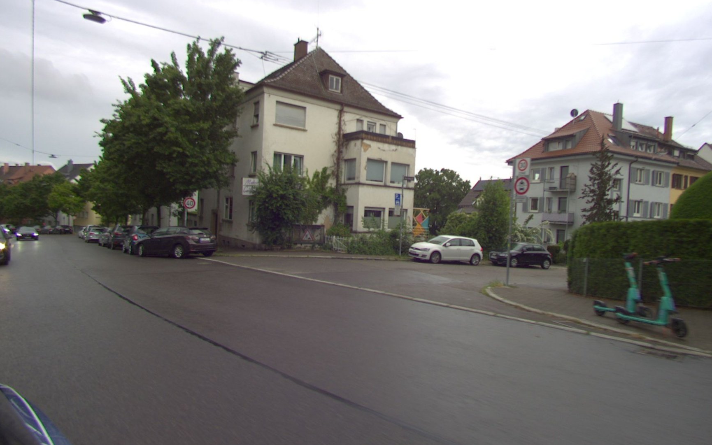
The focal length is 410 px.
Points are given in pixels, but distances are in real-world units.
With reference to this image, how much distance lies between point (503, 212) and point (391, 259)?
30.1 ft

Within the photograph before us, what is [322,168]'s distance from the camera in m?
26.2

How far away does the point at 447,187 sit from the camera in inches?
2967

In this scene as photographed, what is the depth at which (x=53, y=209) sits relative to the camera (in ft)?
226

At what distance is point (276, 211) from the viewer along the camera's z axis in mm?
22310

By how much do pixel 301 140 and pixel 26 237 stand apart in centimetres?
3924

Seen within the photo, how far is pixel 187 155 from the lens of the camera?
20854mm

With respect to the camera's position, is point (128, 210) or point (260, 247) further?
point (128, 210)

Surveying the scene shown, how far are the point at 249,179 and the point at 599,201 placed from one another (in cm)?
2769

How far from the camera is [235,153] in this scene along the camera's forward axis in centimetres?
2732

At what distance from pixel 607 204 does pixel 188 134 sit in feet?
104

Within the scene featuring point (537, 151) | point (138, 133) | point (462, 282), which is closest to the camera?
point (462, 282)

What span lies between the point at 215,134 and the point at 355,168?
8441 mm

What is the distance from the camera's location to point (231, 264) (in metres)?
16.1

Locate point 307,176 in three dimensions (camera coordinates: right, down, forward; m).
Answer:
(-3.03, -2.79, 25.58)

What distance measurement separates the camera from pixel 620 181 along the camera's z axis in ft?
119

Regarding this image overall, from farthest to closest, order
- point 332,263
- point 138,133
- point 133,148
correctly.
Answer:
point 138,133, point 133,148, point 332,263

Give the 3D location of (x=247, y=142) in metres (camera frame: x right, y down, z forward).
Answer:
(-6.81, -4.85, 25.69)

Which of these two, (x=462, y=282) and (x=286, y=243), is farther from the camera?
(x=286, y=243)

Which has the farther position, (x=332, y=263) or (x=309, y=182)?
(x=309, y=182)

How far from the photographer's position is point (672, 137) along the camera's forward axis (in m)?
43.3

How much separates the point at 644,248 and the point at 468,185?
66.8 metres

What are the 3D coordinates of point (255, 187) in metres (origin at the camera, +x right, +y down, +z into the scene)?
(-5.16, -1.73, 21.22)
